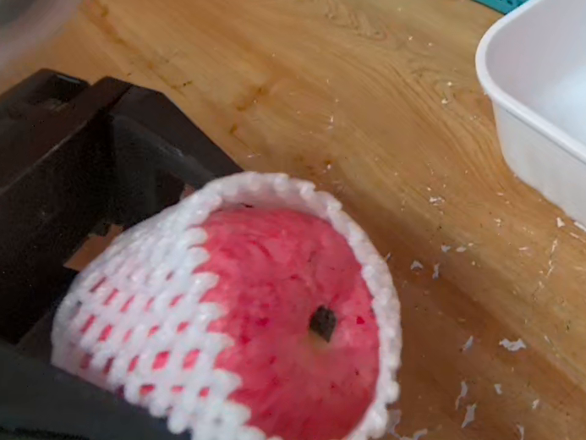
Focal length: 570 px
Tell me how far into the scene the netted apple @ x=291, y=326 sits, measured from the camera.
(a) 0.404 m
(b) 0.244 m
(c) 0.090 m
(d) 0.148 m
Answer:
d
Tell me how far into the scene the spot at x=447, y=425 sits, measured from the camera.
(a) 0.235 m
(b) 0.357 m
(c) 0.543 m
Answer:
a
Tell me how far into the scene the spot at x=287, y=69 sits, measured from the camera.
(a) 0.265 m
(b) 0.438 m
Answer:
b
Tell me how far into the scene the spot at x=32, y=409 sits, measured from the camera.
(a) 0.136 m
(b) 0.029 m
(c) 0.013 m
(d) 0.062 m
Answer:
a
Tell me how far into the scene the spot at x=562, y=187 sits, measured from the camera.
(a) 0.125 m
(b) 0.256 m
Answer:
b
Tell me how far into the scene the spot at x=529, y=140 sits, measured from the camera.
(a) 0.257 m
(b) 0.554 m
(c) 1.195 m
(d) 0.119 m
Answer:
a
